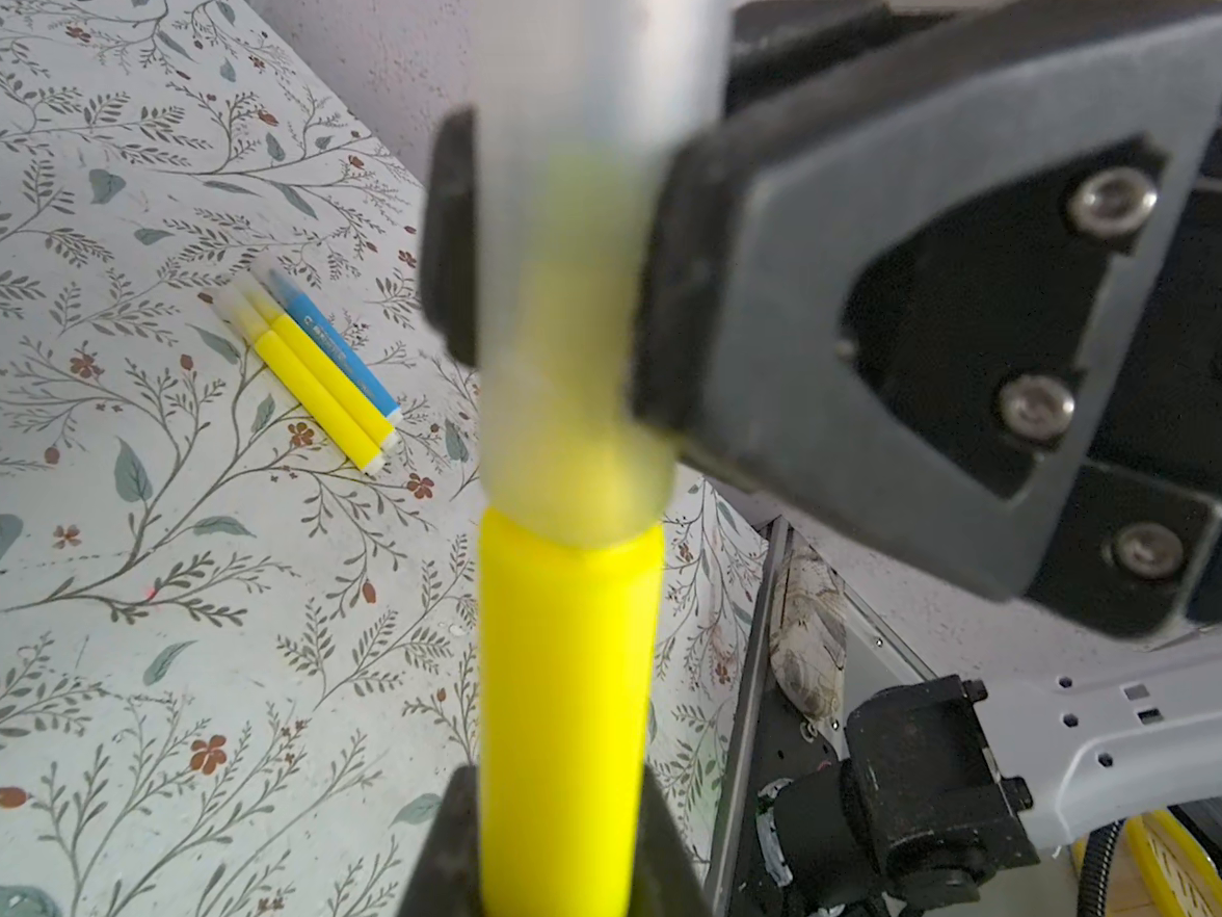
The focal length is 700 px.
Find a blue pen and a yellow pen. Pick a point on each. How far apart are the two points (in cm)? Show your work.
Blue pen: at (300, 309), depth ≈ 41.9 cm
Yellow pen: at (232, 304), depth ≈ 40.3 cm
Gap in the image plane ≈ 3.3 cm
Depth gap = 41.9 − 40.3 = 1.6 cm
Distance = √(gap in the image plane² + depth gap²) = √(3.3² + 1.6²) = 3.7 cm
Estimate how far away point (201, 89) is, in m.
0.499
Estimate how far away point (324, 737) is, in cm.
29.7
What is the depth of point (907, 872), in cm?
34.7
